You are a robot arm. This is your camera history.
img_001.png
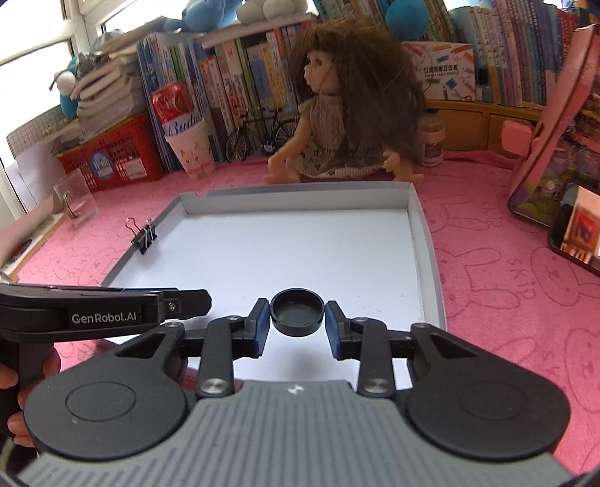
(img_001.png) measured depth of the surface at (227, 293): 24.7 centimeters
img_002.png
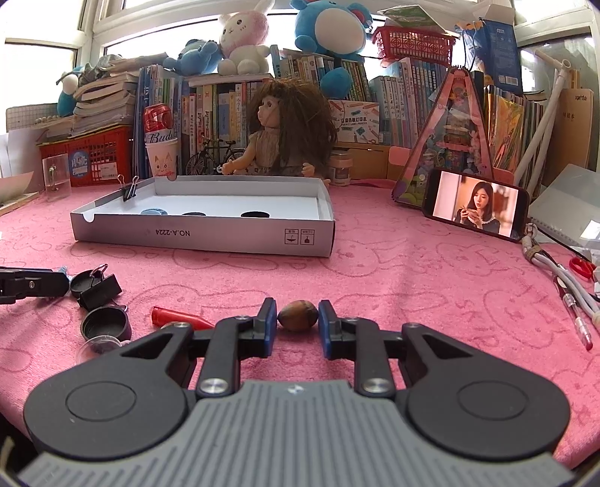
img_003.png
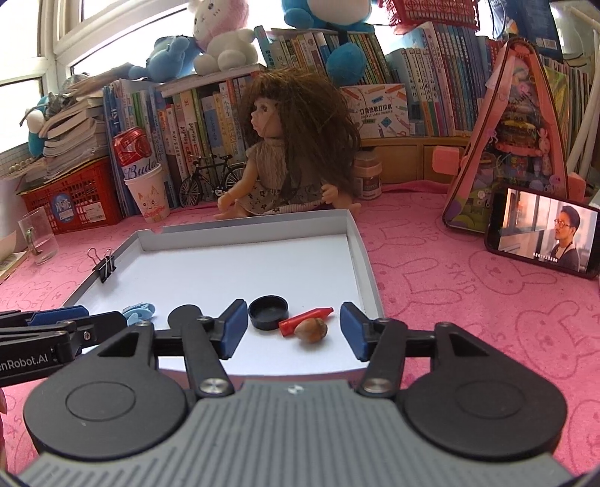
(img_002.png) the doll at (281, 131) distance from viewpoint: 50.4 centimeters
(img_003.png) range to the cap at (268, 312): 22.7 centimeters
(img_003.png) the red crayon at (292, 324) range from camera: 20.9 centimeters
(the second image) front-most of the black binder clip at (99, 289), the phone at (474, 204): The black binder clip
